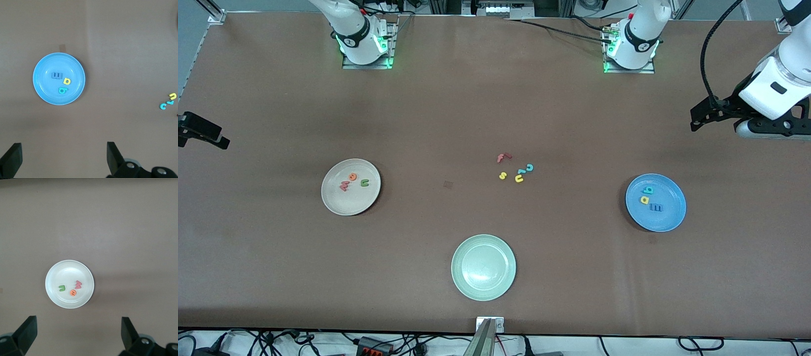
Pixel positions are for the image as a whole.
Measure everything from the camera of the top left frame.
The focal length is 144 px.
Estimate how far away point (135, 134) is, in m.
0.590
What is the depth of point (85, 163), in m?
0.608
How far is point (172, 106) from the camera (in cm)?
57.5
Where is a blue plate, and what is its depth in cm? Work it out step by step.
Pixel: (43, 91)
Opposite edges: (32, 78), (85, 78)
Apparent size = 85 - 32 = 53 px
True size ~ 19.9 cm
Depth = focal length * true size / apparent size = 144 * 19.9 / 53 = 54.1 cm
